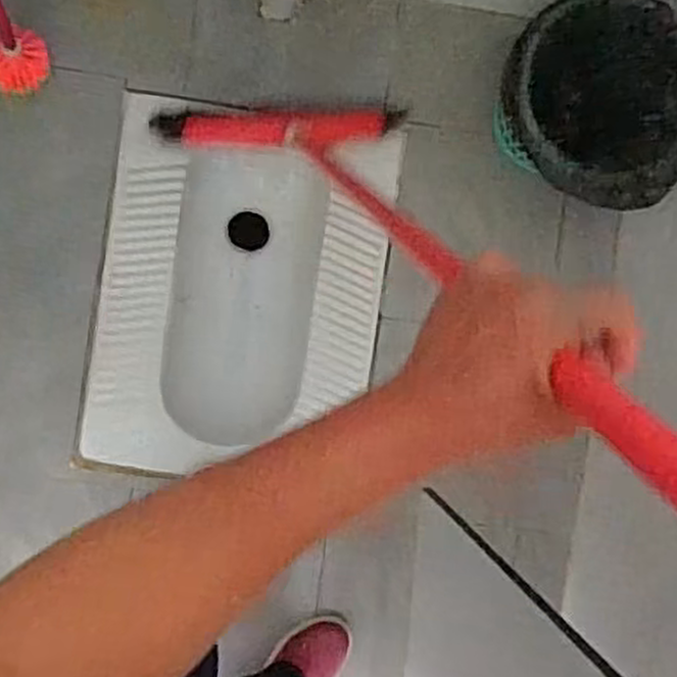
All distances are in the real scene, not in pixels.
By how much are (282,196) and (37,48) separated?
478 mm

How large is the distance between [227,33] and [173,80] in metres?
0.109

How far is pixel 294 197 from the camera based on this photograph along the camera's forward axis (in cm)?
141.7

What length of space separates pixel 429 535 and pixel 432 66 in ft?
2.379

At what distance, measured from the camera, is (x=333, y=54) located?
47.49 inches

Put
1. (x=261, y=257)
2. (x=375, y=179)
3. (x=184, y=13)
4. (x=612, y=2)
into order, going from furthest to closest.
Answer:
(x=261, y=257) > (x=375, y=179) > (x=184, y=13) > (x=612, y=2)

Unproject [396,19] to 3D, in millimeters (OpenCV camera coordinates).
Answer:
(87, -483, 1182)

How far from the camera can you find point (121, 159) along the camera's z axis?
1.208 meters

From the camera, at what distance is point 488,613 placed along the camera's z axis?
1.200m

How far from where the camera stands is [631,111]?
1076 millimetres

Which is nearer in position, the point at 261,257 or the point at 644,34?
the point at 644,34

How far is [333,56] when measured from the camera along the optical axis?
120.7 centimetres

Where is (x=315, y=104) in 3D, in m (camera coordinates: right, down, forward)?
(-0.038, -0.369, 1.228)

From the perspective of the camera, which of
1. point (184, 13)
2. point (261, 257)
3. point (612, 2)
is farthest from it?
point (261, 257)

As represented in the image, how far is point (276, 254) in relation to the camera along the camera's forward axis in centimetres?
144.3

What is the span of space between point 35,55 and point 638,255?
3.101 ft

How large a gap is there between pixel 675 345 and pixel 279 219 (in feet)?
2.260

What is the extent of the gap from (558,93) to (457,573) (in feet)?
2.331

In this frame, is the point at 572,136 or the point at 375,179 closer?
the point at 572,136

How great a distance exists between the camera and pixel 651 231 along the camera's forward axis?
1.187 metres

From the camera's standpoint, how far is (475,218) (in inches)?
51.34

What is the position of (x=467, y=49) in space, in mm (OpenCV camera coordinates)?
(197, -445, 1207)

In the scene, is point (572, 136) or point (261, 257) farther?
point (261, 257)
